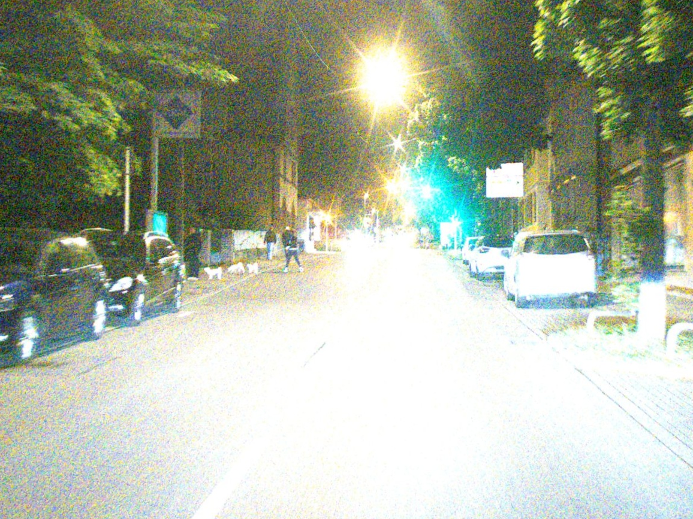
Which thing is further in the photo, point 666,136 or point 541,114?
point 541,114

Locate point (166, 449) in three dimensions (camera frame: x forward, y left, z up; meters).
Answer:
(7.12, 1.28, -1.30)

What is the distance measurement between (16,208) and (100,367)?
34.9ft

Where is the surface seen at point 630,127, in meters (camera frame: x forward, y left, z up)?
(12.86, -3.86, 1.71)

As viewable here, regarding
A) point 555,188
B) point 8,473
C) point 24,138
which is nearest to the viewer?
point 8,473

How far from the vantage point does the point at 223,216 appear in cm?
5103

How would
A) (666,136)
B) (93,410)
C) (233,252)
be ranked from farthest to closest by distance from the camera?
(233,252) > (666,136) > (93,410)

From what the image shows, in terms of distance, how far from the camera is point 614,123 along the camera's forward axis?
1283 centimetres

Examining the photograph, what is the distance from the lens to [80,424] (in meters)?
8.04

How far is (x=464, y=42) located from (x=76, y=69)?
73.4 feet

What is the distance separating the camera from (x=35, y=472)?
21.1 ft

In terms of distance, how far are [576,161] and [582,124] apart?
171 cm

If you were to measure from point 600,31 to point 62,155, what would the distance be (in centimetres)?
1259

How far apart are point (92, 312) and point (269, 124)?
5053 cm

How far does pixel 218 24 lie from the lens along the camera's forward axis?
20.8m

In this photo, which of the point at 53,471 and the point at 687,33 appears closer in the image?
the point at 53,471

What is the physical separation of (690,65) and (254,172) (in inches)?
2080

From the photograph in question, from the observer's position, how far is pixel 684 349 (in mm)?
11161

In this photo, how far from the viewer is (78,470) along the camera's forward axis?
652 cm

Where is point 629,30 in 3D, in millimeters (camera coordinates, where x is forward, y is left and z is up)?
(11794, -3534, 2739)

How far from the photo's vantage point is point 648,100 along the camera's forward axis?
12.2m

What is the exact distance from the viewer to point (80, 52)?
18.5 m

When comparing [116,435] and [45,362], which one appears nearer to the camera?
[116,435]
